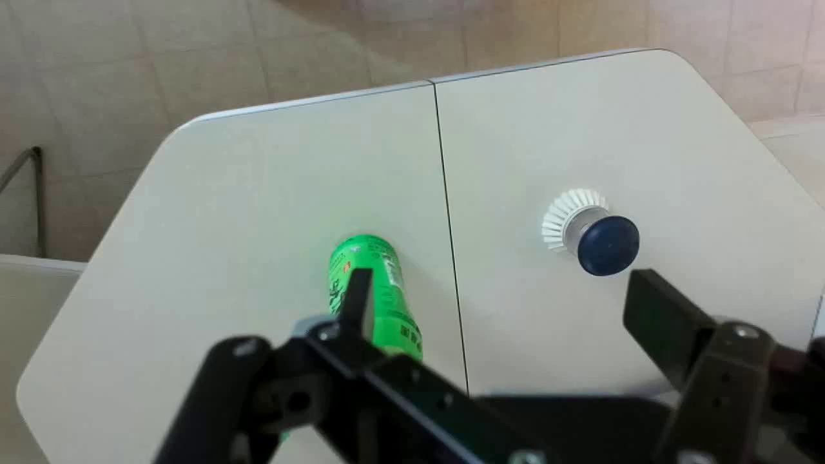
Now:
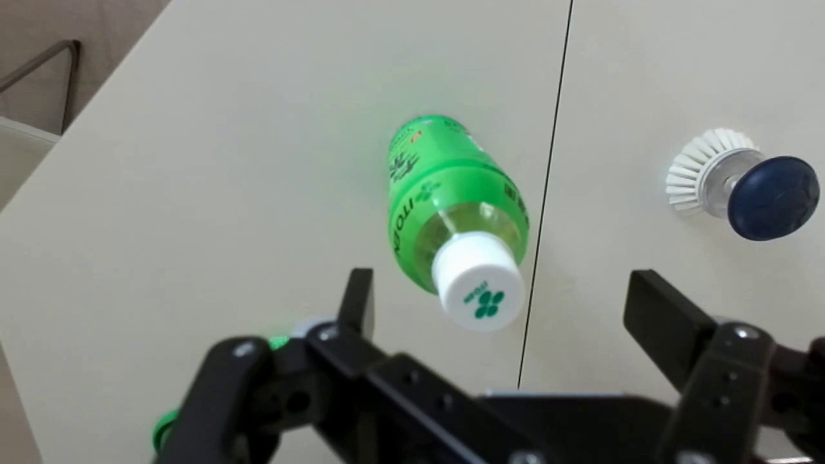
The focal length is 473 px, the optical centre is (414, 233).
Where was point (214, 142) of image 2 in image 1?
[189, 275]
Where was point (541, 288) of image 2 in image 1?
[468, 327]
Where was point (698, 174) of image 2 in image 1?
[561, 227]
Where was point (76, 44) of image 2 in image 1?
[36, 150]
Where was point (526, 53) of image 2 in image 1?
[413, 167]
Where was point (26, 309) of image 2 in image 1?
[65, 427]
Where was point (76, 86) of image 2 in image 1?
[44, 187]
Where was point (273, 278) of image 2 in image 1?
hidden
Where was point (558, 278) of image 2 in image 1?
[479, 318]
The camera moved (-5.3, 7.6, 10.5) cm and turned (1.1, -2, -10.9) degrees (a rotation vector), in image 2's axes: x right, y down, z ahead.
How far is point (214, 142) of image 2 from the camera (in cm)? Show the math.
Match in image 1: (189, 275)
Lens distortion: small
Without the rotation = (189, 275) rotated by (-1.1, 2, 10.9) degrees = (204, 242)
Shift in y = 242 − 142 = 100 px
Pixels from centre = 242 − 233 = 9 px
Depth = (focal length × move down − pixels from centre × move ahead) / shift = (473 × 7.6 − 9 × 10.5) / 100 = (3594.8 − 94.5) / 100 = 3500.3 / 100 = 35.0 cm
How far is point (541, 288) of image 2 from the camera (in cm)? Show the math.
Match in image 1: (468, 327)
Lens distortion: small
Without the rotation = (468, 327) rotated by (-1.1, 2, 10.9) degrees = (465, 347)
Shift in x = 465 − 541 = -76 px
Pixels from centre = 465 − 414 = 51 px
Depth = (focal length × move right − pixels from centre × move ahead) / shift = (473 × (-5.3) − 51 × 10.5) / (-76) = (-2506.9 − 535.5) / (-76) = -3042.4 / (-76) = 40.0 cm
